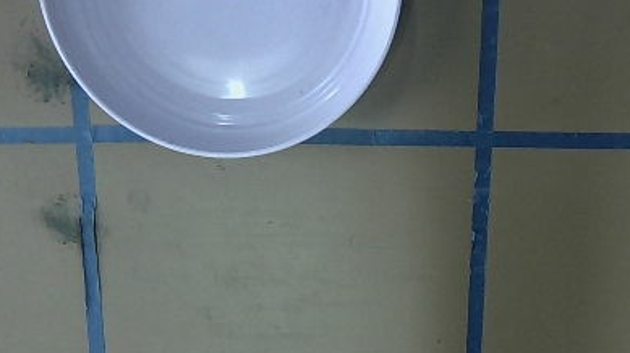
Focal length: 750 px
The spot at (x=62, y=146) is 0 millimeters above the work surface.
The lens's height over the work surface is 443 millimeters.
